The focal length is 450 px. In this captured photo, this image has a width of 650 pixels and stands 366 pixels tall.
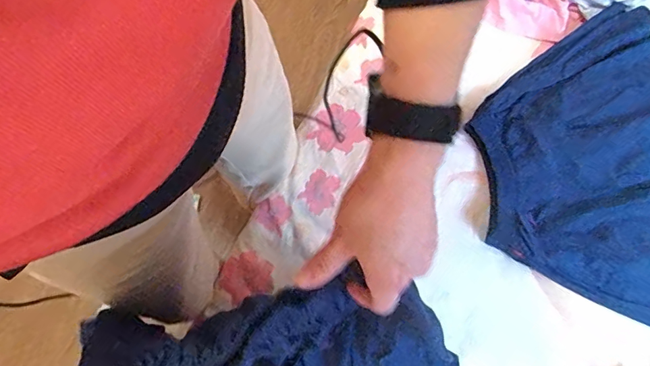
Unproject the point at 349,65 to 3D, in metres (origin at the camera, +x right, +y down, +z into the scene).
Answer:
(0.047, -0.221, 0.844)

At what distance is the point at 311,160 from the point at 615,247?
1.730 ft

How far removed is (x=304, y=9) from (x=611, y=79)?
845mm

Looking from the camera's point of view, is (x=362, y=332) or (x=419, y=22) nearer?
(x=419, y=22)

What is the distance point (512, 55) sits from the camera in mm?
834

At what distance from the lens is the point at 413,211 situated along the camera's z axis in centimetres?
29.5

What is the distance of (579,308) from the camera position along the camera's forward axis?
0.713 m

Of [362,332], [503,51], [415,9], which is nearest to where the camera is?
[415,9]

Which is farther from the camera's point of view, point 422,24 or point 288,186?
point 288,186

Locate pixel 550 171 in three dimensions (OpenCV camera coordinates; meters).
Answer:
(0.385, -0.020, 0.748)

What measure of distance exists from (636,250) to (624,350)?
0.526 feet

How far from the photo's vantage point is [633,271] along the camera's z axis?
707mm

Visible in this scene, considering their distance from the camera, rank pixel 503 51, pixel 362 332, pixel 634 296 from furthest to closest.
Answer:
pixel 503 51, pixel 634 296, pixel 362 332

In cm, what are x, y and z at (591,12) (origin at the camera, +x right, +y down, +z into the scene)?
(48.4, -30.9, 78.6)

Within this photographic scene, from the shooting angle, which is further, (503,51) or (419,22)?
(503,51)

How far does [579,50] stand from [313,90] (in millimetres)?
652

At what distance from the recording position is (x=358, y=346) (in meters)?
0.644

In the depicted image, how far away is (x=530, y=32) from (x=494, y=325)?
0.532m

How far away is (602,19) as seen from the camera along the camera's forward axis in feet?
2.555

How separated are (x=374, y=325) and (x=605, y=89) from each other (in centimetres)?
58.1

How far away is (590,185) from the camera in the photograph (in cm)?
73.5

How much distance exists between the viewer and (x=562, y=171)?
2.441 ft

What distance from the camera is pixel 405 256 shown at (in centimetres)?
30.9
